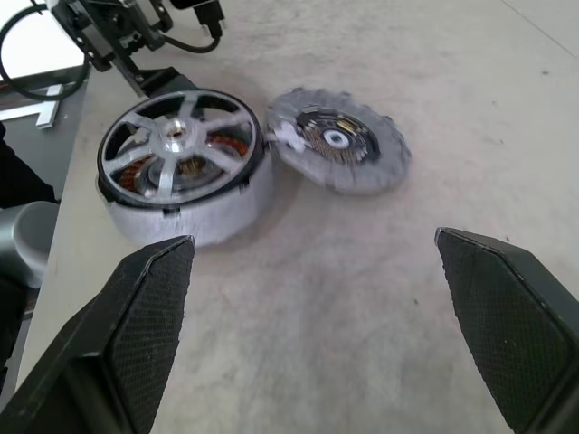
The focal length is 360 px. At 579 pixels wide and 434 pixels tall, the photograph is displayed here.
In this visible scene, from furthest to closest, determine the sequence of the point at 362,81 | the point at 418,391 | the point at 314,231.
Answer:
the point at 362,81
the point at 314,231
the point at 418,391

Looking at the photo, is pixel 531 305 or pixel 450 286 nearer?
pixel 531 305

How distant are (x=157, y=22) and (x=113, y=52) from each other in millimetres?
37

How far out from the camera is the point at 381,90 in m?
0.258

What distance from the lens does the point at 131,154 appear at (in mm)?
180

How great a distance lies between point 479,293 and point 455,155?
0.159 metres

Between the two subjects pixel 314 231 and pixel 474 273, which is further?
pixel 314 231

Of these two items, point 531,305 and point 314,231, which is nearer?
point 531,305

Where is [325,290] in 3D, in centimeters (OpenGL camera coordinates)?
(1.8, -3.6, -17.1)

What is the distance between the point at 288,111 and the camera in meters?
0.210

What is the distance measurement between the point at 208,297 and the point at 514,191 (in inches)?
6.91

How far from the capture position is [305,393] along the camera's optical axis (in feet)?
0.479

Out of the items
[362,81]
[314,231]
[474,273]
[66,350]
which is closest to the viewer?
[66,350]

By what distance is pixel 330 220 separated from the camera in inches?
7.63

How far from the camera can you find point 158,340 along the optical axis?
7.5 cm

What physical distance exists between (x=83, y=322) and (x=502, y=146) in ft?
0.788

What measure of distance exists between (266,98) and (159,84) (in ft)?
0.243

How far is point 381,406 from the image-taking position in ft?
0.463

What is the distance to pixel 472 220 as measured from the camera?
188 mm

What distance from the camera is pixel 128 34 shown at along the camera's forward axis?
218 mm

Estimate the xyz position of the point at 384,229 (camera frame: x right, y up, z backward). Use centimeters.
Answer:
(5.2, -0.7, -18.9)

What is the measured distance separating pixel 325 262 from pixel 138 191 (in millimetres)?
96

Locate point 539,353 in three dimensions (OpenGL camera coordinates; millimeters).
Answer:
(43, -24, -61)
